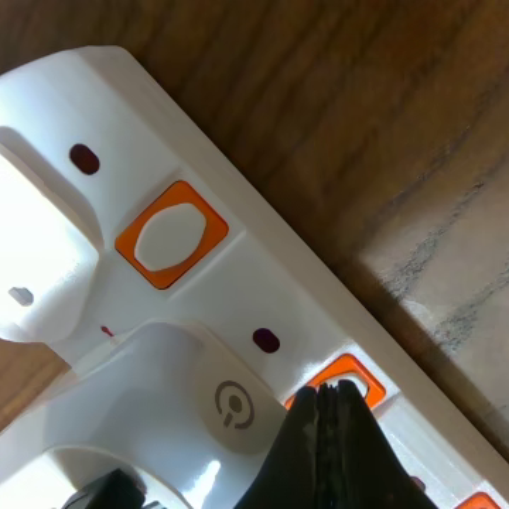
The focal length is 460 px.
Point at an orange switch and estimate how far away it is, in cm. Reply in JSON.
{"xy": [180, 228], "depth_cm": 10.0}
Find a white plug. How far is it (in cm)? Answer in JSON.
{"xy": [4, 252], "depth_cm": 10.4}
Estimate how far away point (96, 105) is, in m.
0.09
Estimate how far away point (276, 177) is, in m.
0.11
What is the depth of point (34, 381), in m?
0.17
